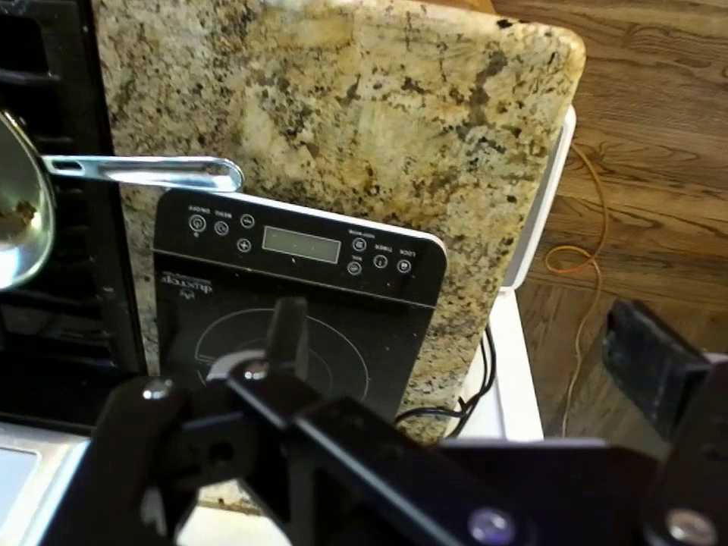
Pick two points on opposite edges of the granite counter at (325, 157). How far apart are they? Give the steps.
Actual size: about 43.4 cm
Edges: (103, 75), (521, 231)
Size in the image = sqrt((521 - 103)^2 + (231 - 75)^2) = 446 px
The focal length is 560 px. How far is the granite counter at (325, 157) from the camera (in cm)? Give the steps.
Depth = focal length * actual size / size in the image = 560 * 43.4 / 446 = 54.5 cm
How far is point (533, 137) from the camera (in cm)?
51.8
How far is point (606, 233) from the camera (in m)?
1.685
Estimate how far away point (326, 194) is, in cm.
56.9
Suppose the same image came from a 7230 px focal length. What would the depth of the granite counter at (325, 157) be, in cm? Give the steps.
Depth = focal length * actual size / size in the image = 7230 * 43.4 / 446 = 703.5 cm
